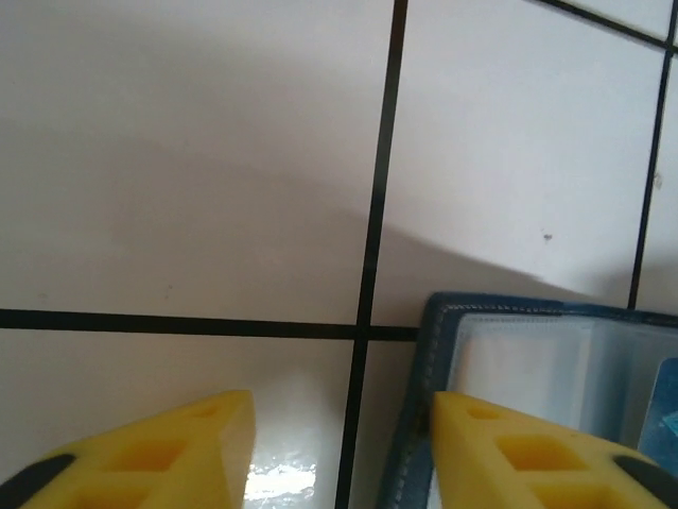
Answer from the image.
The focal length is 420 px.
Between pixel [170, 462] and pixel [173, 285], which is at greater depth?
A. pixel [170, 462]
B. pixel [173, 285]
B
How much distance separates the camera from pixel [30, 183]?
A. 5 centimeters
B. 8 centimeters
B
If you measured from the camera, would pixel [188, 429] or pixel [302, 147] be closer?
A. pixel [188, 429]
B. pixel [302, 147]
A
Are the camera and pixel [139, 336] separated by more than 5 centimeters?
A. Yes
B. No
A
